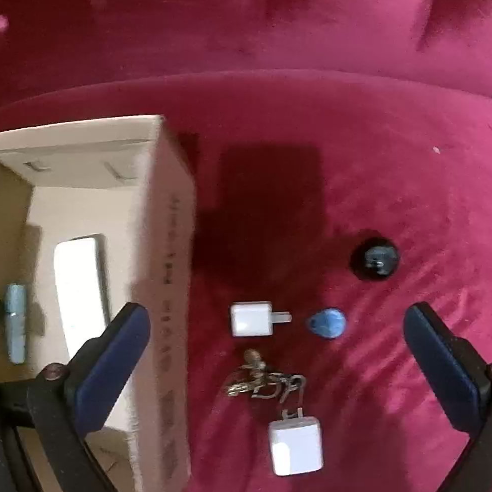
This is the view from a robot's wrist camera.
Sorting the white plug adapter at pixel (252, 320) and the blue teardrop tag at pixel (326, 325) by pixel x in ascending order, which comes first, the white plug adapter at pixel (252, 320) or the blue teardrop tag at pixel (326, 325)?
the white plug adapter

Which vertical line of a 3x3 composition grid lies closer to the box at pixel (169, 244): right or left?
left

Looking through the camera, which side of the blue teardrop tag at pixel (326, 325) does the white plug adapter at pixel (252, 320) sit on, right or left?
left

